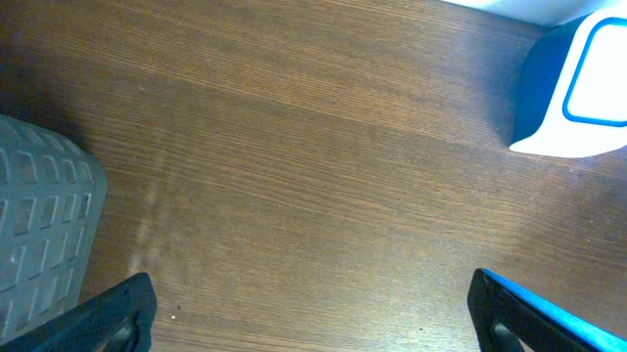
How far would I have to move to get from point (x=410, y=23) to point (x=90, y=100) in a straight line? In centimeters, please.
34.8 centimeters
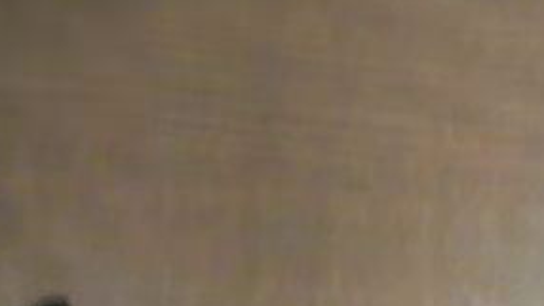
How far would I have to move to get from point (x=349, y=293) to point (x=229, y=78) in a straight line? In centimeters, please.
10.1 centimeters
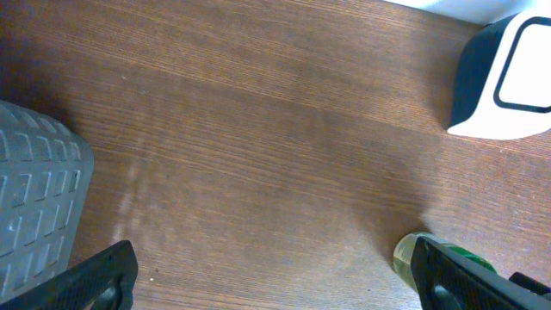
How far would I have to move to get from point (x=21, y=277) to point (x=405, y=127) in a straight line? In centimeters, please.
41.0 centimeters
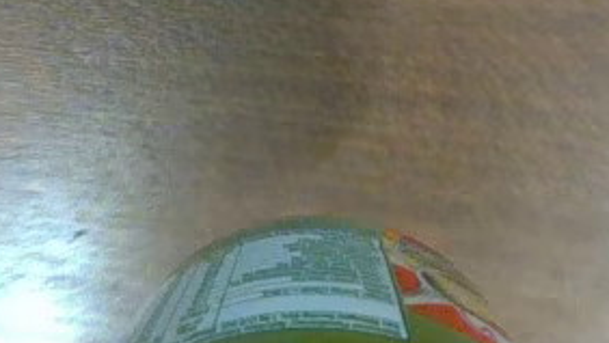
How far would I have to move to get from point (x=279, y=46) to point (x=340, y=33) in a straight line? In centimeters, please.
1.5 centimeters
